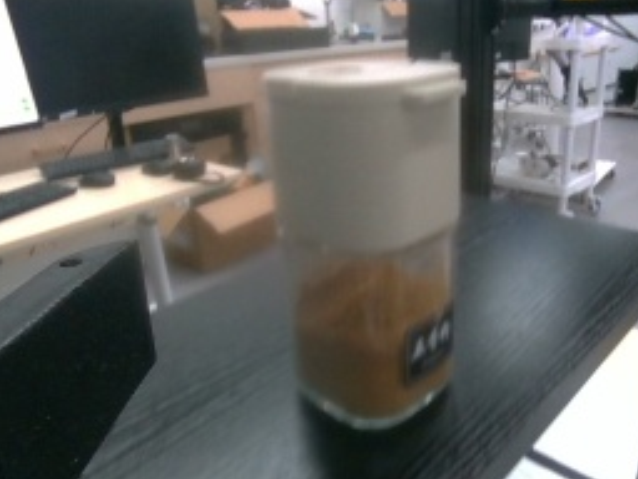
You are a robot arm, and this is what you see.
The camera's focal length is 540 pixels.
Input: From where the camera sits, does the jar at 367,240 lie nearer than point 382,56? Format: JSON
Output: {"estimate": true}
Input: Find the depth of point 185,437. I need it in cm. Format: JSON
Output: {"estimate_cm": 21.0}
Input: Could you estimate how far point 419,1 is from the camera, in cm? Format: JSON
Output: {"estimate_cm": 205.0}
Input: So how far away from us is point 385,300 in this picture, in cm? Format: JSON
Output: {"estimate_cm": 17.9}
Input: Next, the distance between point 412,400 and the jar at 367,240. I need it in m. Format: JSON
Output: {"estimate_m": 0.070}
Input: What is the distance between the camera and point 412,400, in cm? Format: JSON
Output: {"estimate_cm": 20.1}
